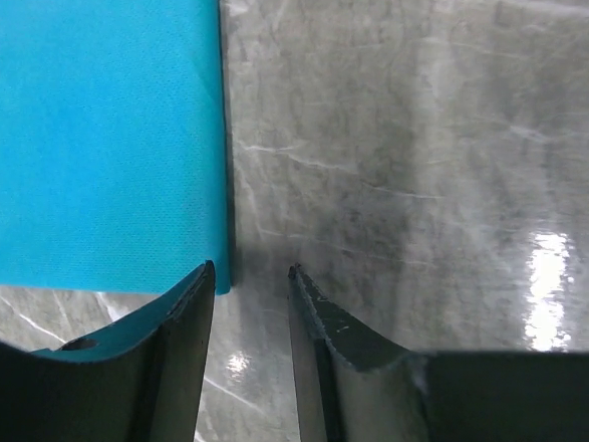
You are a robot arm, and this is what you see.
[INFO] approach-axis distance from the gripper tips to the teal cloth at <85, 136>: 64 millimeters
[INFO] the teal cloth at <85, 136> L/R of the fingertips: left
